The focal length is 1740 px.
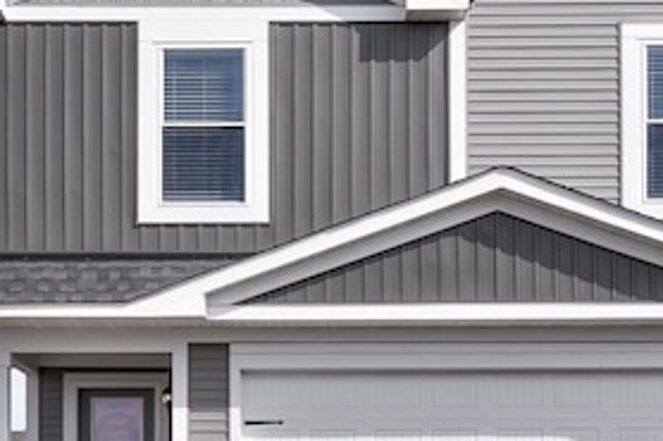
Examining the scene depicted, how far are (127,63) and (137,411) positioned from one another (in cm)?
354

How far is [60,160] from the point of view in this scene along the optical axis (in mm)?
16764

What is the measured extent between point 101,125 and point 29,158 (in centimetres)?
75

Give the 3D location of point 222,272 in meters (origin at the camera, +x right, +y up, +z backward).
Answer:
(-0.96, -0.46, -15.40)

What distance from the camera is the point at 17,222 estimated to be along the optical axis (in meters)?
16.7

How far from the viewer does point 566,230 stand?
1559cm

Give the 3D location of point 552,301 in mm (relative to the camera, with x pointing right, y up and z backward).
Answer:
(1983, -728, -15609)

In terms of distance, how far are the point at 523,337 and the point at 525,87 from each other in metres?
2.69

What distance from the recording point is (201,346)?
1601 cm

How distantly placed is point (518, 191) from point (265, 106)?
9.23 ft

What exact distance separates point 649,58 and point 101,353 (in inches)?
242

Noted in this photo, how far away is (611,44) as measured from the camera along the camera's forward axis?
17.3m

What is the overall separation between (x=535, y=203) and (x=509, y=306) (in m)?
0.95

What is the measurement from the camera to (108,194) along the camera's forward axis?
16744 millimetres

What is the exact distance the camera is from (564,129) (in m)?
17.2

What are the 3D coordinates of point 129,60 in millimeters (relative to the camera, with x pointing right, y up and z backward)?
(-1946, 1545, -16824)

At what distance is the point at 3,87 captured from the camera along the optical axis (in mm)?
16806

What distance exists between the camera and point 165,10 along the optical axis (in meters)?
16.9
